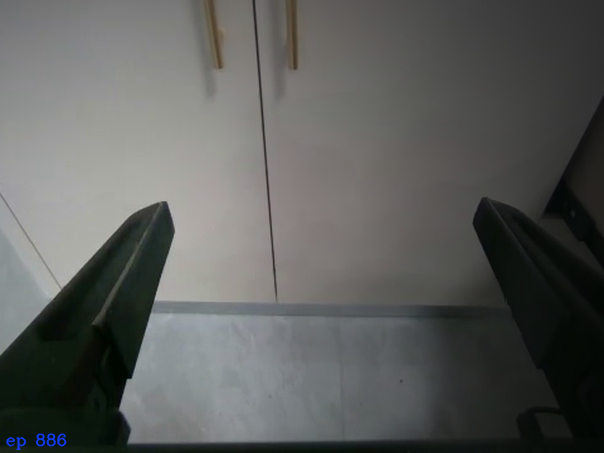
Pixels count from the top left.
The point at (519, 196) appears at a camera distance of 581 millimetres.
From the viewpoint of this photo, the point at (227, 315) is 858 millimetres away.
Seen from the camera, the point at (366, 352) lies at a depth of 799 millimetres.
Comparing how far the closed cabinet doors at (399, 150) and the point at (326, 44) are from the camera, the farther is the closed cabinet doors at (399, 150).
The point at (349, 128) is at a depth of 511 millimetres.
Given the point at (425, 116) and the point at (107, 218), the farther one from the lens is the point at (107, 218).
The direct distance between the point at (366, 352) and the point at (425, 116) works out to 486 millimetres.
